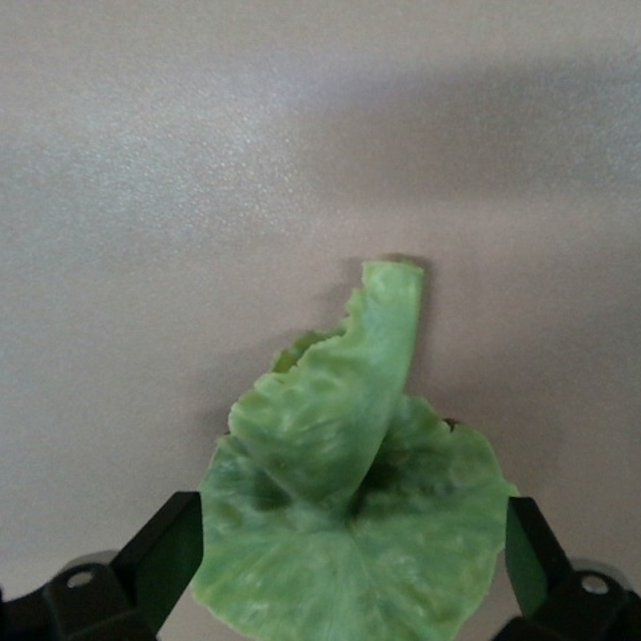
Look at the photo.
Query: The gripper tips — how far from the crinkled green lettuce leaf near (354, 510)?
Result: Right now, the crinkled green lettuce leaf near (354, 510) is 10 mm from the gripper tips.
